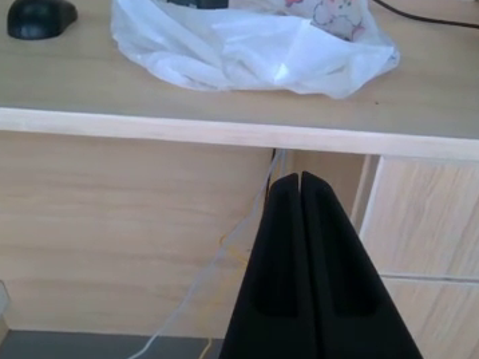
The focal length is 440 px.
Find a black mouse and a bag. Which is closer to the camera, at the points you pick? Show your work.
Black mouse: at (42, 15), depth ≈ 43.6 cm
Bag: at (297, 40), depth ≈ 28.1 cm
Comparison: 28.1 < 43.6
Closer to the camera: bag
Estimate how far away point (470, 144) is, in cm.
32.6
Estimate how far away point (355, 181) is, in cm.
37.8
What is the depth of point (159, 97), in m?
0.347
